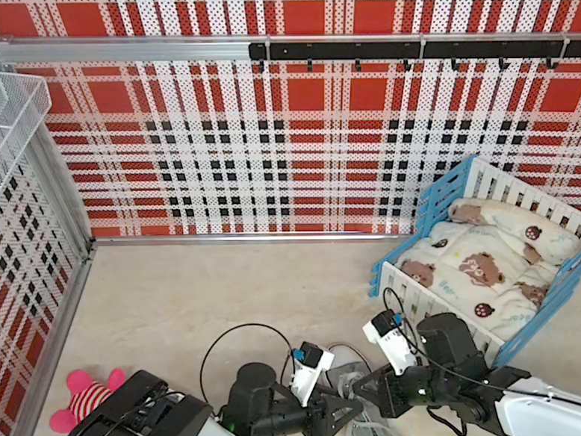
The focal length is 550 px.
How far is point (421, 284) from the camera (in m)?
1.034
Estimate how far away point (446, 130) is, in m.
1.082
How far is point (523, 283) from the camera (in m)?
1.037
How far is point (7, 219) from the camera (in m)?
0.997
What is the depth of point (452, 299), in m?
1.012
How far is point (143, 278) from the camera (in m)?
1.158
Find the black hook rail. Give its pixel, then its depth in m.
(550, 50), 0.903 m
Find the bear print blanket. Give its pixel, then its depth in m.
(497, 264), 1.041 m
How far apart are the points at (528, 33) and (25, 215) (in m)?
0.973
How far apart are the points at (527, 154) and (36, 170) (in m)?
0.983
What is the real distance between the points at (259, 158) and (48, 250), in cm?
48.4
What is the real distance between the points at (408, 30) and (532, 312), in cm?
53.3
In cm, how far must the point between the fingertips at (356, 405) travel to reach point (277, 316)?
28.3
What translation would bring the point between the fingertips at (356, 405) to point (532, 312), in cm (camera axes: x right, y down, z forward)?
32.3, -14.9, 8.7
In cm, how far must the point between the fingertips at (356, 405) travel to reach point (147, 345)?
44.2
